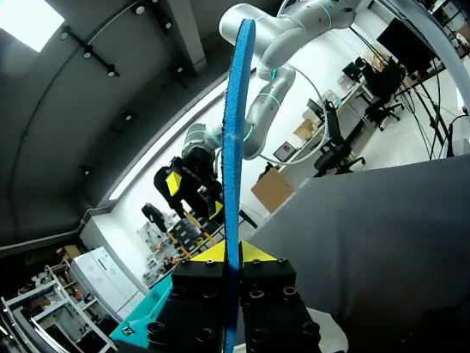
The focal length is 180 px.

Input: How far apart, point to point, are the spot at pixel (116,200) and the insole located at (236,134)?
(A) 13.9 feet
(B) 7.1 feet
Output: A
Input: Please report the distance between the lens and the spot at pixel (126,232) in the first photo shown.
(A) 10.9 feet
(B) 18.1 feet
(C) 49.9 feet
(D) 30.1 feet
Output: A
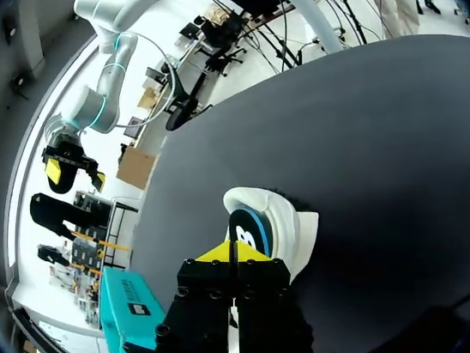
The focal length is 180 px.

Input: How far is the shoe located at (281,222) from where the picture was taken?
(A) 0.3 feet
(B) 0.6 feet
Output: B
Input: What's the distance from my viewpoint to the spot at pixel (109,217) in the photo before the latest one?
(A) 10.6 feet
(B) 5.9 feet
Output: A
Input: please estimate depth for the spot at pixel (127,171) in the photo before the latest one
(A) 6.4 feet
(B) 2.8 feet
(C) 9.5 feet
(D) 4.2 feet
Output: C
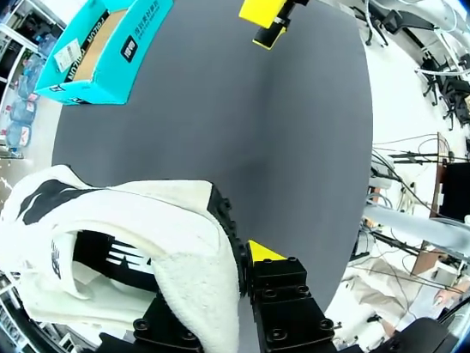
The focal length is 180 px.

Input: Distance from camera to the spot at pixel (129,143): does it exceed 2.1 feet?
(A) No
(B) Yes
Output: A
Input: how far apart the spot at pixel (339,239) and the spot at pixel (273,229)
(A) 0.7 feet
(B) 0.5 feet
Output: A
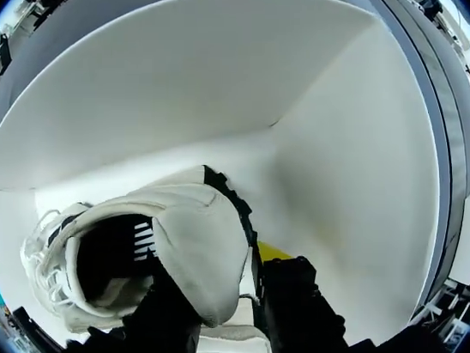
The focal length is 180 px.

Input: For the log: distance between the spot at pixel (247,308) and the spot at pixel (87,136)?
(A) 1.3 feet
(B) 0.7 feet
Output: B
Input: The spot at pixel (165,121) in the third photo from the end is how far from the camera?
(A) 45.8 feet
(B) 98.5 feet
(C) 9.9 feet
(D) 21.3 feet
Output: C
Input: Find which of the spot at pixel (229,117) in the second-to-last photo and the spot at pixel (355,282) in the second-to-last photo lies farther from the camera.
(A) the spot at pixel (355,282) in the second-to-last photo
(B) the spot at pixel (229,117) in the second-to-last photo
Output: A
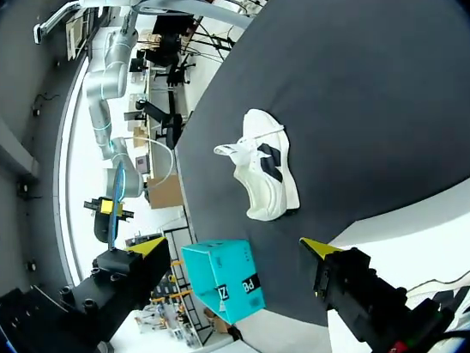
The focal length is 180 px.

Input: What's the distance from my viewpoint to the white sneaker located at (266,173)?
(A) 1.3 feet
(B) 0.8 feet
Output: A
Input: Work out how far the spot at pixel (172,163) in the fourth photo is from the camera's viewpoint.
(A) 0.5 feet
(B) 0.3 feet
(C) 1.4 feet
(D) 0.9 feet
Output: A
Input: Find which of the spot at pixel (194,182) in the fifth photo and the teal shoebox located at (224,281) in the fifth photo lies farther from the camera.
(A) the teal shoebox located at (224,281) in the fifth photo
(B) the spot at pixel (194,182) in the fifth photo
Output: B
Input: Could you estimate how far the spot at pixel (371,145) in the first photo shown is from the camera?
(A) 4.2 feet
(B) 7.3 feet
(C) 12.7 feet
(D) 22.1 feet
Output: B
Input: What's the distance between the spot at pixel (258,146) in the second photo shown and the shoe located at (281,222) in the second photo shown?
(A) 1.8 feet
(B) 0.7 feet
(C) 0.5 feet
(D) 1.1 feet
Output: B
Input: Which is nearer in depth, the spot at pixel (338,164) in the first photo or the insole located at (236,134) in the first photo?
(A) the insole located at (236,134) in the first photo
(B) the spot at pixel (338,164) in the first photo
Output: A
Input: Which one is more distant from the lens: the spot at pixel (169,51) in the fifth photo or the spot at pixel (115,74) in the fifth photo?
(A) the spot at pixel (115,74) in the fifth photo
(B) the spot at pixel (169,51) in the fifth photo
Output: B
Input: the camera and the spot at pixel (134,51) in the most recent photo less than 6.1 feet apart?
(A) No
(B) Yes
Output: A
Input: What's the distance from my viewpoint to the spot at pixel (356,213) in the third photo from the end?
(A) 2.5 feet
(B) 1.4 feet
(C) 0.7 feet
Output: B
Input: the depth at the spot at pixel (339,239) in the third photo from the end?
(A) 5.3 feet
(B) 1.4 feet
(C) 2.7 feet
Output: B
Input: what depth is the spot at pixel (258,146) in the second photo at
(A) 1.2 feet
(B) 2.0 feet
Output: A
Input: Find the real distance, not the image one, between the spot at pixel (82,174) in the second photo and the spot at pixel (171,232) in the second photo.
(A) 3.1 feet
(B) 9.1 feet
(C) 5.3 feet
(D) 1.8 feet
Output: B
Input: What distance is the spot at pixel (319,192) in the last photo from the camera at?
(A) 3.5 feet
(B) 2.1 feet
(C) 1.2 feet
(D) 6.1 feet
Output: C
